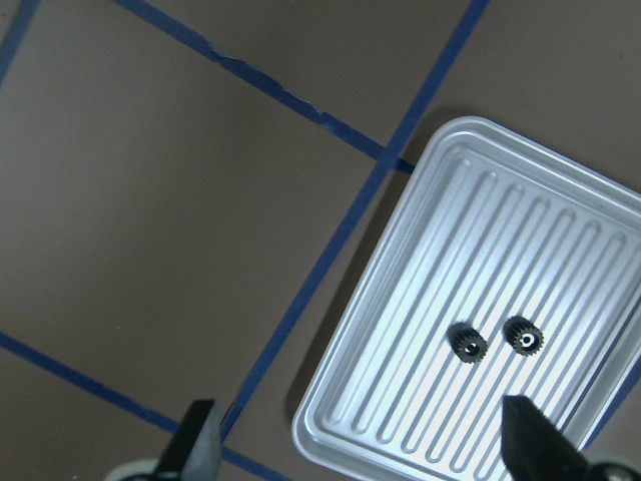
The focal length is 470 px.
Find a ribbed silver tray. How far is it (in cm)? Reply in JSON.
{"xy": [504, 229], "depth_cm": 30.1}
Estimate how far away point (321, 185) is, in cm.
29.7
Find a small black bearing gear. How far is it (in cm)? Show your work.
Location: (524, 336)
Edges: (506, 322), (539, 350)
Size in the image = √((539 − 506)² + (350 − 322)²) = 43 px
Actual size ≈ 3.1 cm
Distance = focal length × actual size ÷ size in the image = 470 × 3.1 ÷ 43 = 33.9 cm
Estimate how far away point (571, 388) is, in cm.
33.0
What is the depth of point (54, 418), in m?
0.32
